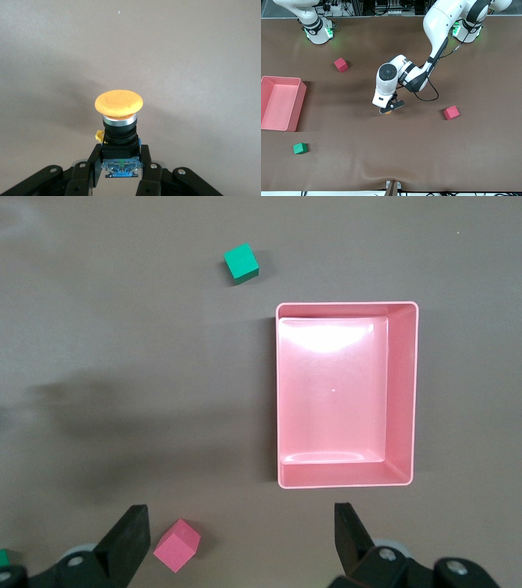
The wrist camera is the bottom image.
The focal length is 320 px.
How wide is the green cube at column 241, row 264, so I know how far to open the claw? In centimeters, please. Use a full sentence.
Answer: The green cube at column 241, row 264 measures 5.3cm across.
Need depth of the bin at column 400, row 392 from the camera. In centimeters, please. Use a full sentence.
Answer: The bin at column 400, row 392 has a depth from the camera of 59.6cm.
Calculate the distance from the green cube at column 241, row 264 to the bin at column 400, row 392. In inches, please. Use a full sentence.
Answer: Measured point to point, the green cube at column 241, row 264 and the bin at column 400, row 392 are 14.9in apart.
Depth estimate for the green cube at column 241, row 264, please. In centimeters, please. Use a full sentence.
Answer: From where the picture was taken, the green cube at column 241, row 264 is about 56.7cm away.
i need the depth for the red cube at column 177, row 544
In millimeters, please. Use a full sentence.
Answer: The estimated depth of the red cube at column 177, row 544 from the camera is 608mm.
